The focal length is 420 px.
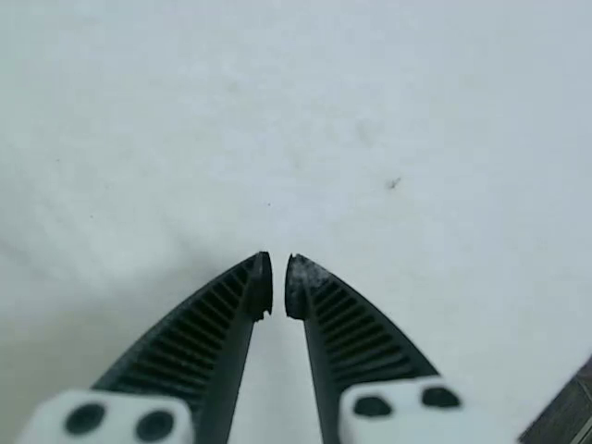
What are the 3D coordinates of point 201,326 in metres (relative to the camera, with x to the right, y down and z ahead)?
(-0.025, 0.025, 0.100)

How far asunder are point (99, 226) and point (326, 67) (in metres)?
0.111

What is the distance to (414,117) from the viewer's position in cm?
18.5

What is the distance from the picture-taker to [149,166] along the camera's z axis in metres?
0.155

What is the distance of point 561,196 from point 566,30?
88mm

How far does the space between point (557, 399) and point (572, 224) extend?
0.086 meters

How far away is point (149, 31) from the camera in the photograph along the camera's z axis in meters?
0.159

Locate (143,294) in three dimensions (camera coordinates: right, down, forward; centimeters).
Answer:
(-5.7, 2.6, 14.9)

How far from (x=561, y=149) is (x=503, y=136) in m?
0.036

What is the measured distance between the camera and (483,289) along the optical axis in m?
0.192

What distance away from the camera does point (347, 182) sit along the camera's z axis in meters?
0.173

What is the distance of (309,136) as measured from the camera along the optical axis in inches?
6.84

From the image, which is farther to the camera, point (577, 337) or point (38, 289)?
point (577, 337)

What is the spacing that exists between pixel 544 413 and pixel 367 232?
12.6 cm

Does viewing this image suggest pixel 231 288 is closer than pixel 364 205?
Yes

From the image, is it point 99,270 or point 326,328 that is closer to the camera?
point 326,328

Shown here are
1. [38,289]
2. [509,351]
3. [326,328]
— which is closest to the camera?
[326,328]

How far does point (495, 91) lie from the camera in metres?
0.199

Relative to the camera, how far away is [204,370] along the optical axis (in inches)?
3.51

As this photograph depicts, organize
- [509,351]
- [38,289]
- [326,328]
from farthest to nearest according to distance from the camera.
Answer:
1. [509,351]
2. [38,289]
3. [326,328]

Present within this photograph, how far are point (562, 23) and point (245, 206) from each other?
0.634ft

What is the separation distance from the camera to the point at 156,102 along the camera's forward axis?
0.158m

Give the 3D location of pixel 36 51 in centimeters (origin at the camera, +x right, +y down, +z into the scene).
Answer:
(-9.5, -6.0, 14.7)
